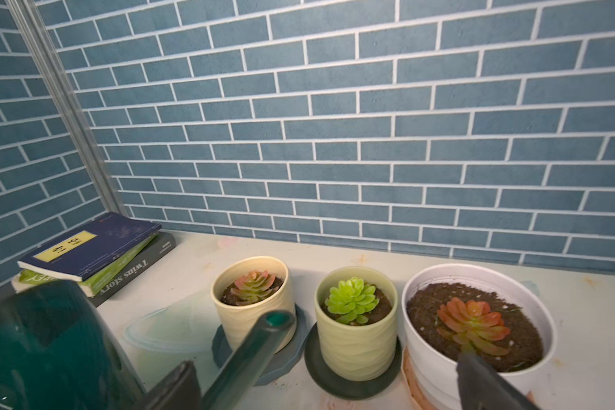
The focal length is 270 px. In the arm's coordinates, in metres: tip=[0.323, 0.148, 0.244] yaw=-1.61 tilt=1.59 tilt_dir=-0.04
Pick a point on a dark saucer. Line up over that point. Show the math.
Dark saucer: pixel (348, 386)
Going straight down, the gripper lands: below the image
Offset right in the image ~ 0.011 m
Offset up in the image ~ 0.147 m
Image right, in the arm's axes = (cos(yaw), sin(yaw)) = (cos(-1.61), sin(-1.61)) = (-0.039, -0.999)
Image up, in the arm's axes = (-sin(yaw), cos(yaw)) = (0.999, -0.039)
Move = offset right * image right + offset up * image up = 0.011 * (-0.039, -0.999) + 0.147 * (0.999, -0.039) = (0.146, -0.017) m
Target = tip + move = (0.323, 0.148) + (0.146, -0.017) = (0.469, 0.131) m
Length of the move = sqrt(0.146**2 + (-0.017)**2) = 0.147 m
Lined up before moving (within 0.02 m)? 0.147 >= 0.02, so no
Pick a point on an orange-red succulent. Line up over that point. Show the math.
Orange-red succulent: pixel (471, 323)
Going straight down, the gripper lands: below the image
Offset right in the image ~ 0.136 m
Offset up in the image ~ 0.132 m
Image right, in the arm's axes = (cos(yaw), sin(yaw)) = (cos(-1.61), sin(-1.61)) = (-0.039, -0.999)
Image up, in the arm's axes = (-sin(yaw), cos(yaw)) = (0.999, -0.039)
Move = offset right * image right + offset up * image up = 0.136 * (-0.039, -0.999) + 0.132 * (0.999, -0.039) = (0.127, -0.141) m
Target = tip + move = (0.323, 0.148) + (0.127, -0.141) = (0.450, 0.007) m
Length of the move = sqrt(0.127**2 + (-0.141)**2) = 0.190 m
Lined up before moving (within 0.02 m)? 0.190 >= 0.02, so no
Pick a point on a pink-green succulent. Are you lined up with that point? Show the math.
Pink-green succulent: pixel (252, 284)
Going straight down, the gripper lands: below the image
Offset right in the image ~ -0.110 m
Offset up in the image ~ 0.229 m
Image right, in the arm's axes = (cos(yaw), sin(yaw)) = (cos(-1.61), sin(-1.61)) = (-0.039, -0.999)
Image up, in the arm's axes = (-sin(yaw), cos(yaw)) = (0.999, -0.039)
Move = offset right * image right + offset up * image up = -0.110 * (-0.039, -0.999) + 0.229 * (0.999, -0.039) = (0.233, 0.101) m
Target = tip + move = (0.323, 0.148) + (0.233, 0.101) = (0.556, 0.249) m
Length of the move = sqrt(0.233**2 + 0.101**2) = 0.254 m
Lined up (within 0.02 m)? 0.254 >= 0.02, so no
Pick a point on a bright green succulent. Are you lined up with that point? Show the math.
Bright green succulent: pixel (350, 298)
Going straight down, the gripper lands: below the image
Offset right in the image ~ 0.022 m
Offset up in the image ~ 0.187 m
Image right, in the arm's axes = (cos(yaw), sin(yaw)) = (cos(-1.61), sin(-1.61)) = (-0.039, -0.999)
Image up, in the arm's axes = (-sin(yaw), cos(yaw)) = (0.999, -0.039)
Move = offset right * image right + offset up * image up = 0.022 * (-0.039, -0.999) + 0.187 * (0.999, -0.039) = (0.186, -0.029) m
Target = tip + move = (0.323, 0.148) + (0.186, -0.029) = (0.509, 0.119) m
Length of the move = sqrt(0.186**2 + (-0.029)**2) = 0.188 m
Lined up (within 0.02 m)? 0.188 >= 0.02, so no
